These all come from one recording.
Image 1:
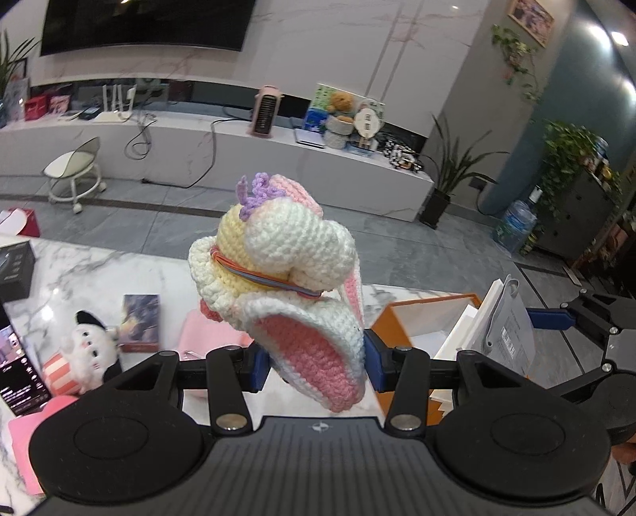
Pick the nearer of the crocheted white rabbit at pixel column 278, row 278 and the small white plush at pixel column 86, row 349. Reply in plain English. Of the crocheted white rabbit at pixel column 278, row 278 and the small white plush at pixel column 86, row 349, the camera is closer to the crocheted white rabbit.
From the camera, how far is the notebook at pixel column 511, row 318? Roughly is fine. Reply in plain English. The distance between the lens and the notebook at pixel column 511, row 318 is 19 cm.
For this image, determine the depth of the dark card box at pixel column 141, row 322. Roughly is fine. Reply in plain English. Along the camera's viewing axis, the dark card box at pixel column 141, row 322 is 36 cm out.
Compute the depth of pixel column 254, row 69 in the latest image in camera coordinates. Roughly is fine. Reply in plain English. The range from the camera to pixel column 254, row 69 in the latest image is 125 cm.
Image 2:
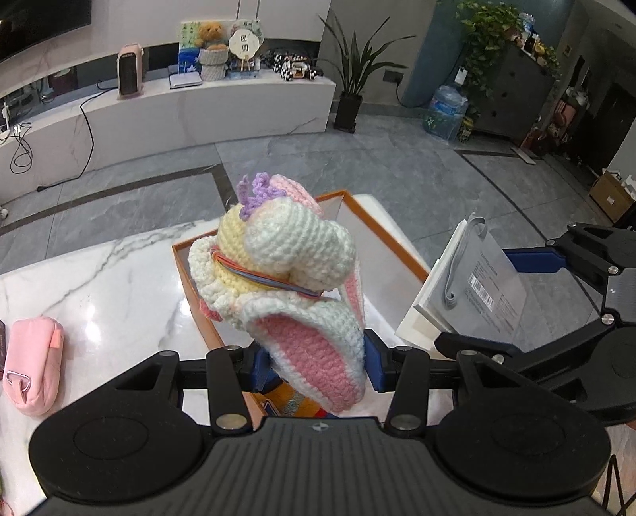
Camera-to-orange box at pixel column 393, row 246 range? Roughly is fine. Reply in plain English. From where the picture was taken, the orange box at pixel column 393, row 246 is about 32 cm away.
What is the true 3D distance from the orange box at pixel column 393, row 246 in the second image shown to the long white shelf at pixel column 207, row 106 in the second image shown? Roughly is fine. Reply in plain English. From the orange box at pixel column 393, row 246 in the second image shown to the long white shelf at pixel column 207, row 106 in the second image shown it is 122 cm.
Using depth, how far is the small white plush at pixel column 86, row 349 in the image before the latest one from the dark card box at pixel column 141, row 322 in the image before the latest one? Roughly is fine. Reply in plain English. The small white plush at pixel column 86, row 349 in the image before the latest one and the dark card box at pixel column 141, row 322 in the image before the latest one are 10 cm apart.
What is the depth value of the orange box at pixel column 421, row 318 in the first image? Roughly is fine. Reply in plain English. The z-distance from the camera to the orange box at pixel column 421, row 318 in the first image is 47 cm.
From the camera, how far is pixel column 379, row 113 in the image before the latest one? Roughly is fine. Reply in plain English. Measured from the camera, pixel column 379, row 113 in the image before the latest one is 148 cm away.
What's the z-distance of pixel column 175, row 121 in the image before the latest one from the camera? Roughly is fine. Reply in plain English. In camera coordinates, pixel column 175, row 121 in the image before the latest one has a depth of 121 cm.
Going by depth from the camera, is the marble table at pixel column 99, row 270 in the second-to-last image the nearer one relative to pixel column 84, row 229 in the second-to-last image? yes
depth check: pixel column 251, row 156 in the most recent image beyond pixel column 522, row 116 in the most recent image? no
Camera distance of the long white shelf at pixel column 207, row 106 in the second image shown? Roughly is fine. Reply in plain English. From the lens, the long white shelf at pixel column 207, row 106 in the second image shown is about 114 cm away.
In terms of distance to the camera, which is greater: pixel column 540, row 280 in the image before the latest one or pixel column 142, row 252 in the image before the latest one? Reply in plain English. Of pixel column 540, row 280 in the image before the latest one and pixel column 142, row 252 in the image before the latest one, the camera is farther from pixel column 540, row 280 in the image before the latest one.
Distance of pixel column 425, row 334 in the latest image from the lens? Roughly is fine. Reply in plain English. Pixel column 425, row 334 in the latest image appears at a camera distance of 17 cm.
